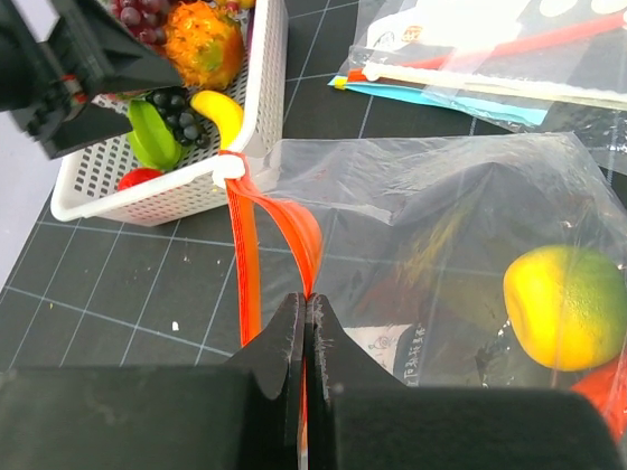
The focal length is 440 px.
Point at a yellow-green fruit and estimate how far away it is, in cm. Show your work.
Position in the image: (564, 307)
Opposite edges: (552, 245), (587, 369)
Apparent span = √((587 − 552)² + (369 − 245)²) = 129 px
Physical span ≈ 8.7 cm
Depth = focal length × physical span / apparent span = 440 × 8.7 / 129 = 29.7 cm
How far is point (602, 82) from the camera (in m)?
0.335
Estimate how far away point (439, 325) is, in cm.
32.8
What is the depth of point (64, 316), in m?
0.553
